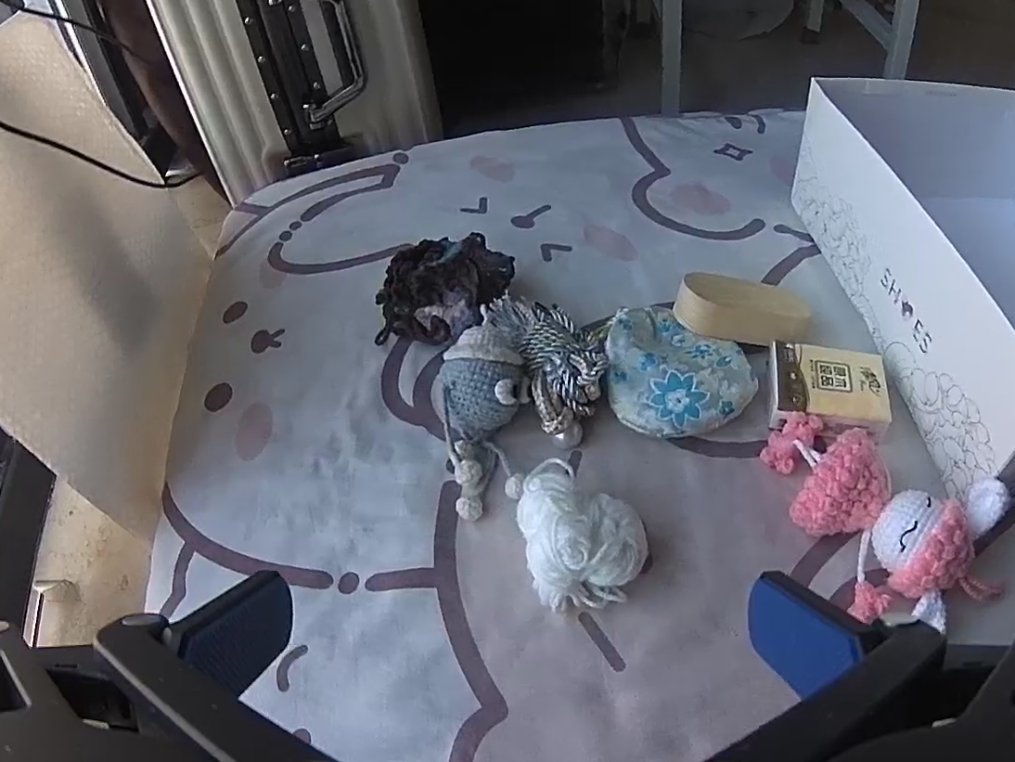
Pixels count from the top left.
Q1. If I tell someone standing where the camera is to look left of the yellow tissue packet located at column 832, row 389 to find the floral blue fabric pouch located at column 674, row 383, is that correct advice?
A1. yes

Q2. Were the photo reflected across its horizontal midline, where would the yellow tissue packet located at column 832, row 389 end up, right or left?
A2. right

